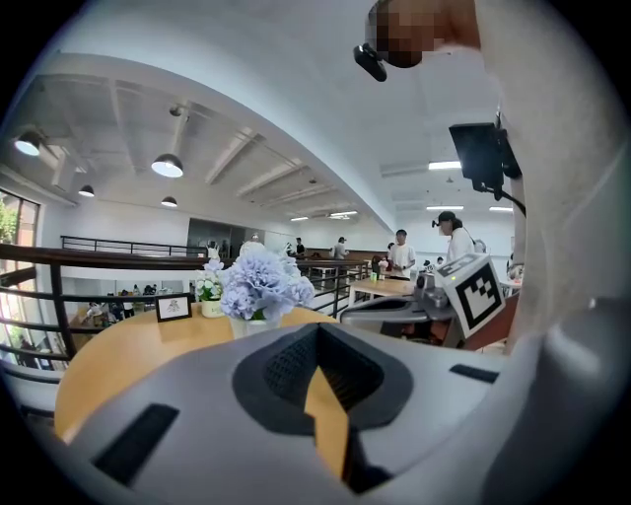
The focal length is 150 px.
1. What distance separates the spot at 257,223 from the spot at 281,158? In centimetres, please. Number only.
349
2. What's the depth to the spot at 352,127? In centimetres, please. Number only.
219
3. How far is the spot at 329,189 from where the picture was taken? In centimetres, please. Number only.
449
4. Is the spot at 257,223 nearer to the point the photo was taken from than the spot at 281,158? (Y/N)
N
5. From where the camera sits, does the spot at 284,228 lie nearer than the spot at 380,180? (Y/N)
N
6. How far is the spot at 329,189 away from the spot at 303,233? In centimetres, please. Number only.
243
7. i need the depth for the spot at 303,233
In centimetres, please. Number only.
638
